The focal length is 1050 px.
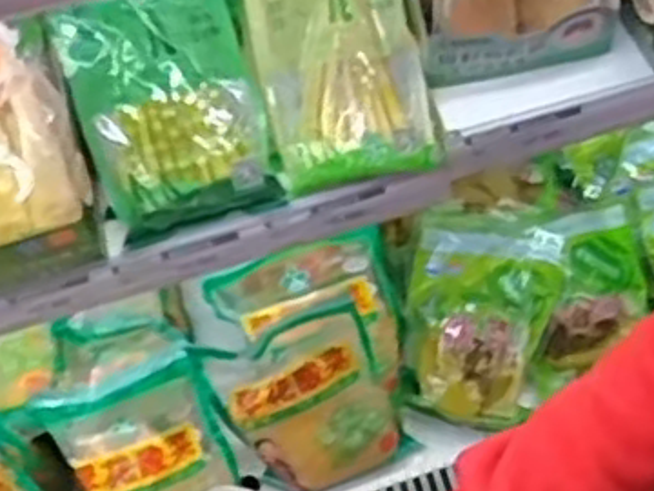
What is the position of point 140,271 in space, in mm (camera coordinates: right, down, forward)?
(-144, 20, 851)

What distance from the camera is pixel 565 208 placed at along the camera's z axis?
1107mm

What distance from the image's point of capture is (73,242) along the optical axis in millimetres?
822

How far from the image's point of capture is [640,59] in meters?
0.833

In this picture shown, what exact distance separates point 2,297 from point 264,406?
281mm

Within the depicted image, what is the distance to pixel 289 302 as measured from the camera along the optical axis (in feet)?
3.455

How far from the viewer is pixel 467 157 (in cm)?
82.9

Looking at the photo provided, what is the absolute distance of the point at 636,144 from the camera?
107.3 centimetres

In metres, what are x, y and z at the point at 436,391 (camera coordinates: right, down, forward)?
(0.111, 0.146, 1.064)

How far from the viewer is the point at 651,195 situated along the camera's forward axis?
1.064 m

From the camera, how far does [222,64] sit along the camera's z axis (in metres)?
0.846

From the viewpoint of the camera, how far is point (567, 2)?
31.59 inches

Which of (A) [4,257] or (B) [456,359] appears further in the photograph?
(B) [456,359]

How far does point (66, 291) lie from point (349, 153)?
0.803 ft

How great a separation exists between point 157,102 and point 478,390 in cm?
44.4

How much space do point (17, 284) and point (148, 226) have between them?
10.5 centimetres

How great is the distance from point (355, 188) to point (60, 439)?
1.311 feet

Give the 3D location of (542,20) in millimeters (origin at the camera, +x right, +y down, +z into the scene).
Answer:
(172, -179, 822)

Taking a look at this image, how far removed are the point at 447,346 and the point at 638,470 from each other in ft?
1.837
